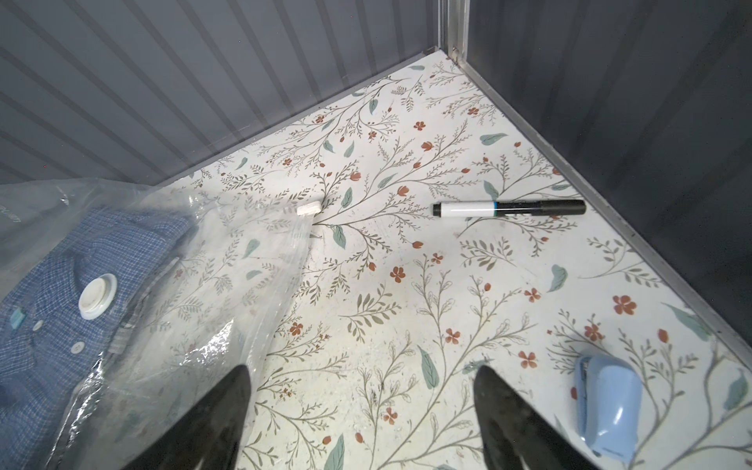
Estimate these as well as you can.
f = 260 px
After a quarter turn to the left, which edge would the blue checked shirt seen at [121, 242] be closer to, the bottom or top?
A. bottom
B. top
A

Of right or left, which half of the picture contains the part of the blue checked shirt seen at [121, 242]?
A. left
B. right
A

